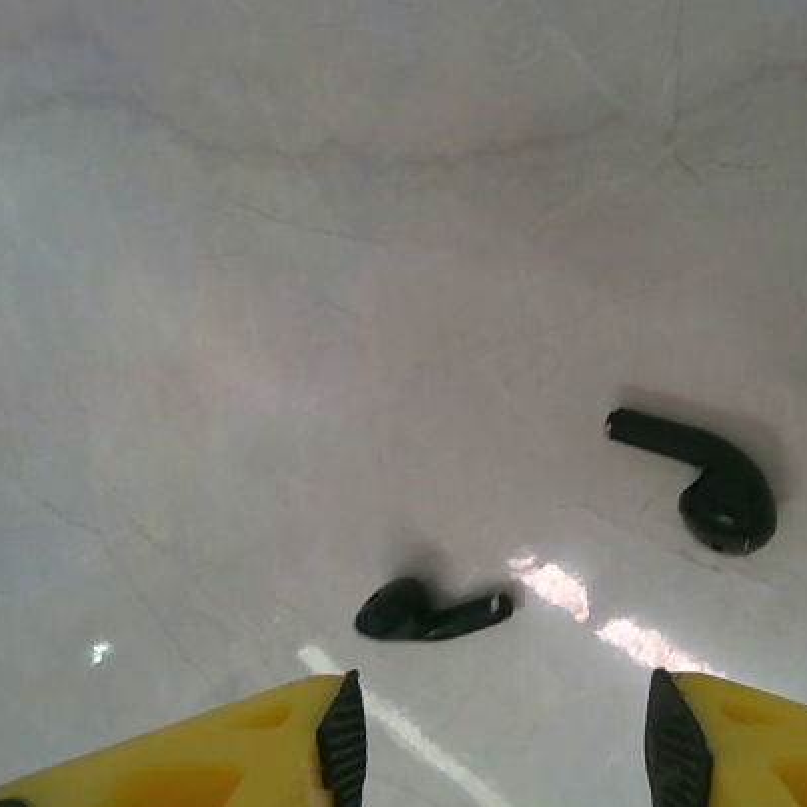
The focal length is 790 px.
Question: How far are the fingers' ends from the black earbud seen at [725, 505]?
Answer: roughly 5.2 cm

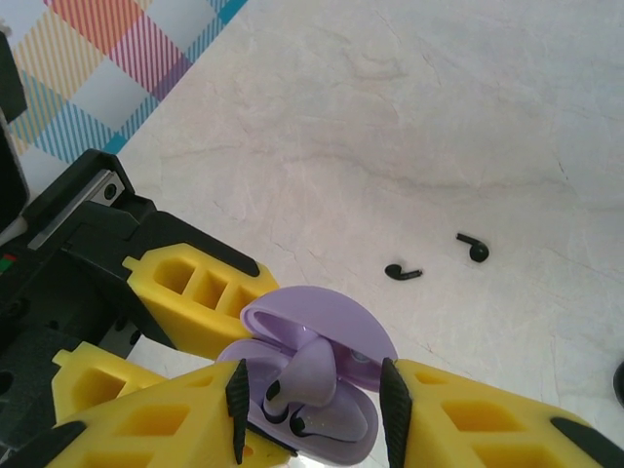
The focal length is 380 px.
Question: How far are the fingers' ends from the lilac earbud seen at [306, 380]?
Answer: roughly 0.4 cm

